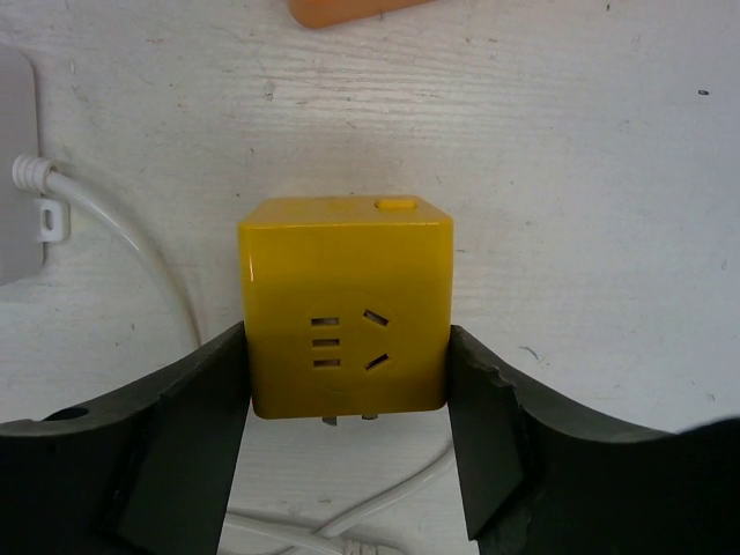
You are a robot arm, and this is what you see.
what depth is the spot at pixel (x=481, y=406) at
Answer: 101 millimeters
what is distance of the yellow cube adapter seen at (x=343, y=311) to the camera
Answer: 123 millimeters
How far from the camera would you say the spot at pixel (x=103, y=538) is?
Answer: 67 millimeters
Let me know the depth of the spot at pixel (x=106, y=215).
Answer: 166 millimeters
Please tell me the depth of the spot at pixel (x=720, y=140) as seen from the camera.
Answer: 180 millimeters
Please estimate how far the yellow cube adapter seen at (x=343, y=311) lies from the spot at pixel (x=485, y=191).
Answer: 88 millimeters
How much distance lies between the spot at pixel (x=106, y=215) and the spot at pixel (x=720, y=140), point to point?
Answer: 241 millimeters
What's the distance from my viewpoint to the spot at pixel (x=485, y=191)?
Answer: 178 millimeters
